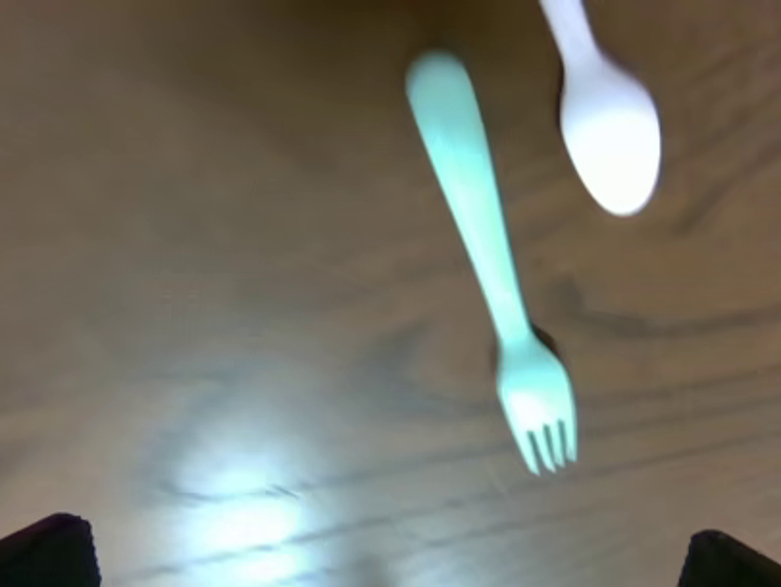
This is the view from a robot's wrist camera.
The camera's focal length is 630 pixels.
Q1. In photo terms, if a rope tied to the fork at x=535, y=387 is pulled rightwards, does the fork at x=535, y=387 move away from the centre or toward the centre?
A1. away from the centre

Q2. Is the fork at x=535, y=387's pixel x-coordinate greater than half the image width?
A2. yes

